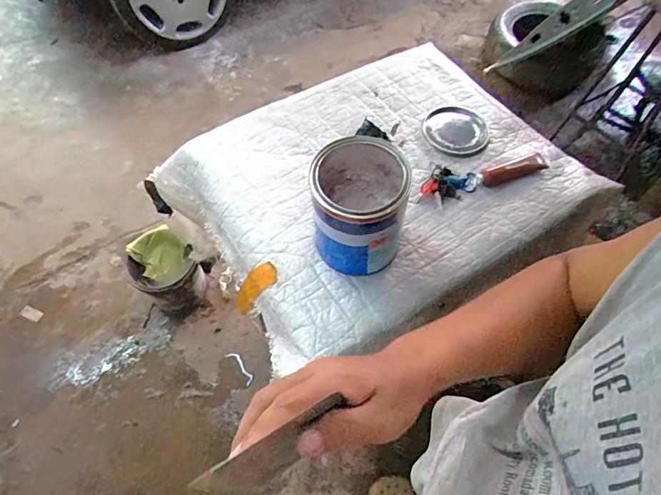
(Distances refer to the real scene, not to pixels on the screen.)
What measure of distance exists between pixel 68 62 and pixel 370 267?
2382 millimetres

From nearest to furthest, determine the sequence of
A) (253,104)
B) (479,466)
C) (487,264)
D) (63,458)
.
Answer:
(479,466) < (487,264) < (63,458) < (253,104)

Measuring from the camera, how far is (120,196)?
1908 millimetres

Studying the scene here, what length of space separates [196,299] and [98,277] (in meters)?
0.409

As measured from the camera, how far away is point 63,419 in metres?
1.423

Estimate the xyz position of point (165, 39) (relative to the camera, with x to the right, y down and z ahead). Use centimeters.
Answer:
(-88.9, -111.9, 239.0)

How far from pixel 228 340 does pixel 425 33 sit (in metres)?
2.133

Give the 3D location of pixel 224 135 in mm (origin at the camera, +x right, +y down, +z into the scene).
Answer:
(-242, -255, 1015)

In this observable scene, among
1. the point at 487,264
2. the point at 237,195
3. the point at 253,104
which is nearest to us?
the point at 487,264

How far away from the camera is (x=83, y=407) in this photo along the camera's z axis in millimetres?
1436

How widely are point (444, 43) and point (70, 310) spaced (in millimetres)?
2238

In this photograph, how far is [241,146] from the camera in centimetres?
102.1

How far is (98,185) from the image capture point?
1963mm

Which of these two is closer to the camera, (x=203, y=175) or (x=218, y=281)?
(x=203, y=175)

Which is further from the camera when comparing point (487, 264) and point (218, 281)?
point (218, 281)

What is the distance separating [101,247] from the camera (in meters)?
1.765

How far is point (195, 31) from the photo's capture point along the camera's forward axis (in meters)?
2.421

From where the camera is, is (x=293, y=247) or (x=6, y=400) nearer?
(x=293, y=247)

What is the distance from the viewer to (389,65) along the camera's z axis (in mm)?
1174

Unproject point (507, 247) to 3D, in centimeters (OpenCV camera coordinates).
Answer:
(34.9, 0.1, 87.8)

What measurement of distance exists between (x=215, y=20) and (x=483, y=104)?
190.9cm

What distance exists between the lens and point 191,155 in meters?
0.993

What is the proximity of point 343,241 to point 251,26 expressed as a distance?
220.7 cm
